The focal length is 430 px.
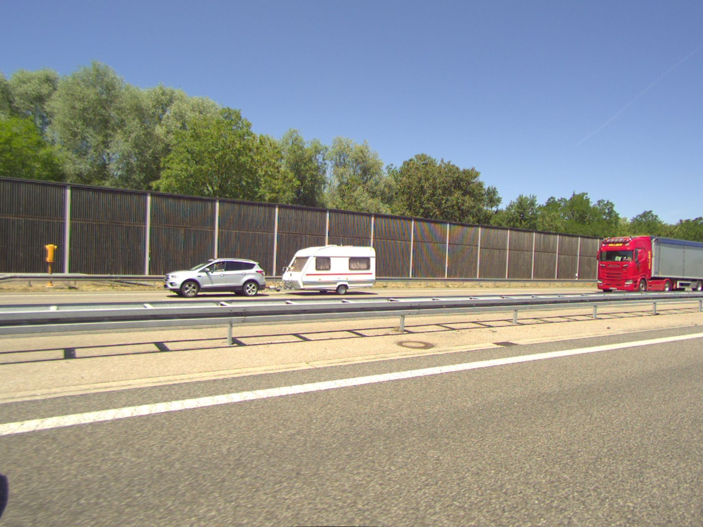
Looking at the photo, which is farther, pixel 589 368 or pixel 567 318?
pixel 567 318

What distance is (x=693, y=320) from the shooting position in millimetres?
13115

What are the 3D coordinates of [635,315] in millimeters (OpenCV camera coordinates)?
(9091, 1600, 14157)

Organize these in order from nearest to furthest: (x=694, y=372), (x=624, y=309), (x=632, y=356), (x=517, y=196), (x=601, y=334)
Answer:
(x=694, y=372), (x=632, y=356), (x=601, y=334), (x=624, y=309), (x=517, y=196)

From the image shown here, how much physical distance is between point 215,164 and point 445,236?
65.6 feet

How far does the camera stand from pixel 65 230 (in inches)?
898

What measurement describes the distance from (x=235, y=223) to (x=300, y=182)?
15670 mm

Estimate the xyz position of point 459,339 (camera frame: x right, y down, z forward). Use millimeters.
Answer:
(2141, 1455, 8674)

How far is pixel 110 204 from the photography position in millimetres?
23937

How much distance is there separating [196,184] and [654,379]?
2723cm

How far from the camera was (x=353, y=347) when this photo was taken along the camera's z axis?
755 cm

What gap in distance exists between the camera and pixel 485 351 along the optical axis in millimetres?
7585

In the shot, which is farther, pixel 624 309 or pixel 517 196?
pixel 517 196

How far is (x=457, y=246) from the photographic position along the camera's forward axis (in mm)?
38862

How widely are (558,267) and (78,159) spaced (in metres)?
46.6

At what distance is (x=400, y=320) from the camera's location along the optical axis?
35.3 ft

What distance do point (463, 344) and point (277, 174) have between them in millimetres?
28562

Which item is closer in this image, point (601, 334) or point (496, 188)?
point (601, 334)

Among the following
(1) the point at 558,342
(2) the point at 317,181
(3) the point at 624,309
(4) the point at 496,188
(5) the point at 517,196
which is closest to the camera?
(1) the point at 558,342

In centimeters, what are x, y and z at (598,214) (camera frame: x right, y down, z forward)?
(3580, -690, 6406)

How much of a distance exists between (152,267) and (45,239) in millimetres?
5433

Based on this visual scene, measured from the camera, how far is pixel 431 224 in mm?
37000

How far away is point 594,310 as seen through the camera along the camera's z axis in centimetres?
1497
